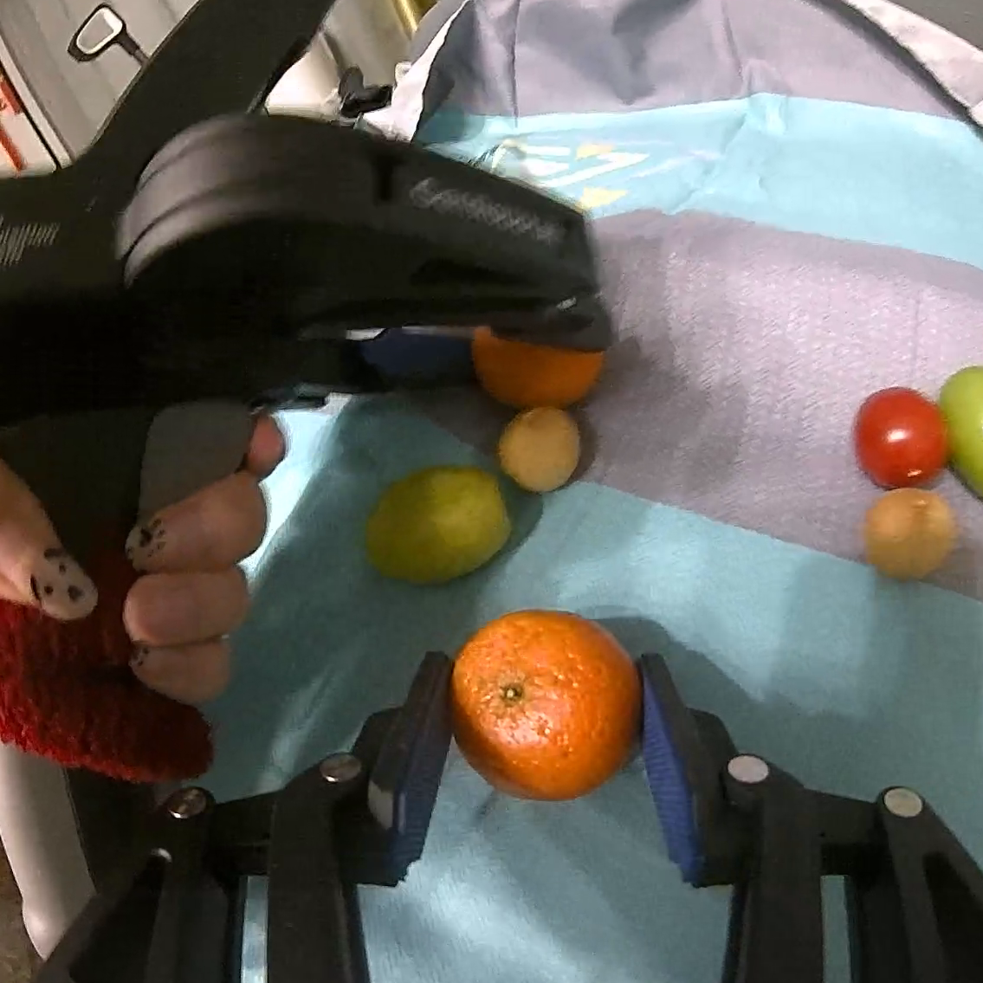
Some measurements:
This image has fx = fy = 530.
The physical width of the larger yellow fruit @ column 439, row 520 comes out to 4.3 centimetres.
